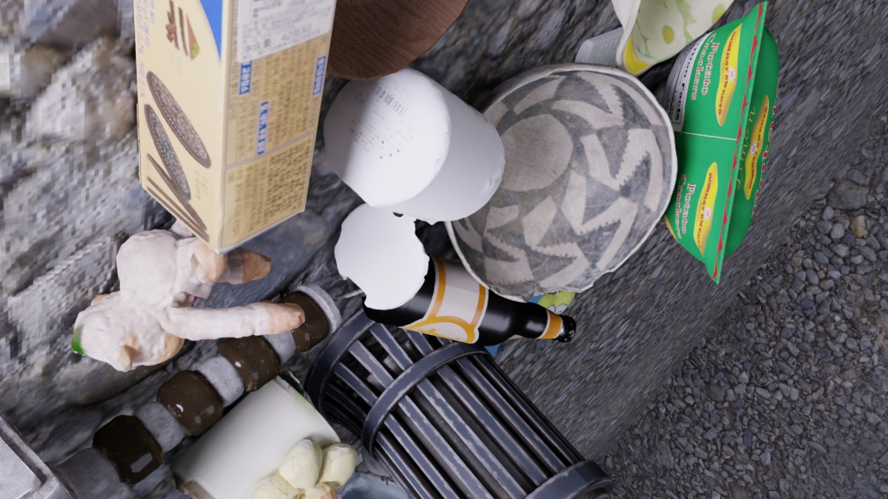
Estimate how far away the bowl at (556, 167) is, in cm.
59.5
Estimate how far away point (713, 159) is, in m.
0.642
